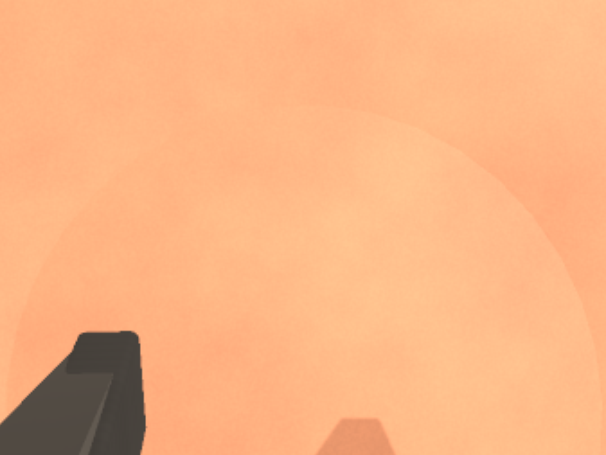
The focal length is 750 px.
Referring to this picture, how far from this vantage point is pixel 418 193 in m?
0.196

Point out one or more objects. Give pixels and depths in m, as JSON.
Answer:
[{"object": "plate", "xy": [310, 279], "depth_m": 0.189}]

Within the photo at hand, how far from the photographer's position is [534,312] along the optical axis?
0.196 m

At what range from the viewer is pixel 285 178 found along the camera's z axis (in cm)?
19.2

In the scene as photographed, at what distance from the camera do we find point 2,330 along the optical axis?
0.177m

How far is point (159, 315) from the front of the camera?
18.3cm
